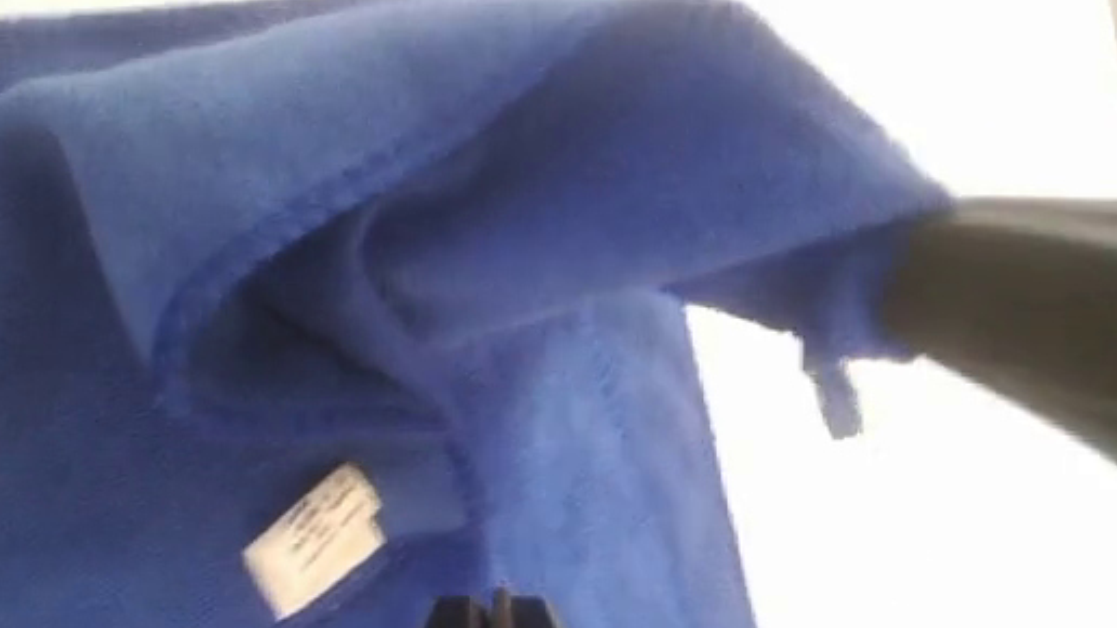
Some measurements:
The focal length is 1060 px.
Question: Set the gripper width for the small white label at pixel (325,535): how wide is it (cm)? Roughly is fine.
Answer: Around 2 centimeters across.

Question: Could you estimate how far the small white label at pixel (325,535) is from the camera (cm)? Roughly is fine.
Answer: 21 centimeters from the camera.

